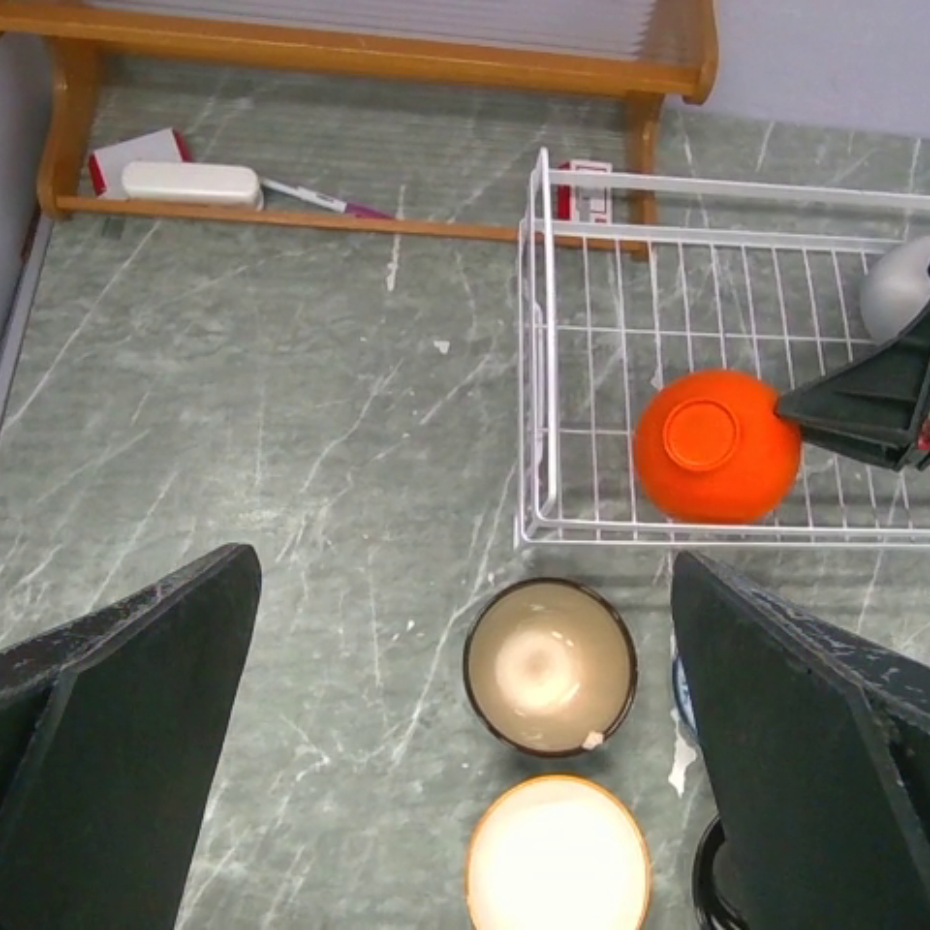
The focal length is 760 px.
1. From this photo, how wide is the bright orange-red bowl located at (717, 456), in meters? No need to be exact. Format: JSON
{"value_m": 0.11}
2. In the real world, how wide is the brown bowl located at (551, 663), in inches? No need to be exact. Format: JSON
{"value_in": 4}
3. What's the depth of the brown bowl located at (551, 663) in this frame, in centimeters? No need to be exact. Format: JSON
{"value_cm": 53}
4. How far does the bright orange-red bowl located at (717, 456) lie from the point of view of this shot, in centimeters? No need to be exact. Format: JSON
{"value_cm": 48}
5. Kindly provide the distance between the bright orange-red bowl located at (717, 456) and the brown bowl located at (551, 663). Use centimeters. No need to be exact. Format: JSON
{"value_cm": 18}
